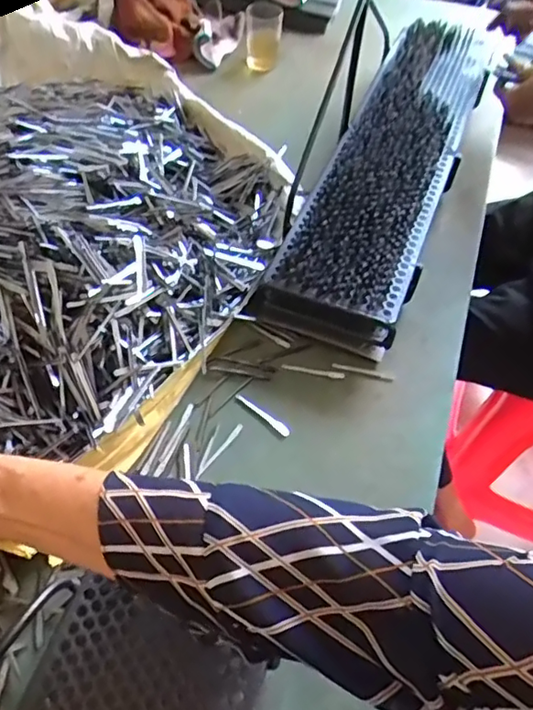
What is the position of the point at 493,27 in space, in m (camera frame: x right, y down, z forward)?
(0.345, -0.498, 0.868)

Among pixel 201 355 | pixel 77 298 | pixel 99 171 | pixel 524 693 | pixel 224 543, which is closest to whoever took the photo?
pixel 524 693

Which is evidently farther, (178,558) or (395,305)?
(395,305)

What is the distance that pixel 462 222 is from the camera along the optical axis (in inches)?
29.09

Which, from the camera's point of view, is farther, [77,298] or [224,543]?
[77,298]

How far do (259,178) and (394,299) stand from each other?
0.911 feet

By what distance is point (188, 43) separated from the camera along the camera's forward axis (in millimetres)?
1003

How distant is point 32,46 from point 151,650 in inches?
32.89

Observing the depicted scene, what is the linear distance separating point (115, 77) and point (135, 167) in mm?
329

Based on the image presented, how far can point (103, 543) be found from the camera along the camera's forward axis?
318mm

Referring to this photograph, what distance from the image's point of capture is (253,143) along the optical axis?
77.4 cm

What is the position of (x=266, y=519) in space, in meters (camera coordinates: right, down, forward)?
(0.000, 0.090, 0.311)

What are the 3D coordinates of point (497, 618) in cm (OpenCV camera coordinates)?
(9.7, 11.1, 24.0)

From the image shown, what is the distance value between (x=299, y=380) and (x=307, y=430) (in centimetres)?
6.0

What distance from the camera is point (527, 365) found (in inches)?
30.00

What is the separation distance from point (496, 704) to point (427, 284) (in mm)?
495

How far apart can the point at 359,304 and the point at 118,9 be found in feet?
2.483

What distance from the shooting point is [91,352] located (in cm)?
51.5

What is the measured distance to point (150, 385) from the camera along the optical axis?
1.691ft

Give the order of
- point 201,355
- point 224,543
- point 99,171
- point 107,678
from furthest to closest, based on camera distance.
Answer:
point 99,171, point 201,355, point 107,678, point 224,543

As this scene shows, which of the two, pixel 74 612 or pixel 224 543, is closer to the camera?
pixel 224 543

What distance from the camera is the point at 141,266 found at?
554 millimetres

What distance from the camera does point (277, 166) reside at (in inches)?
30.48
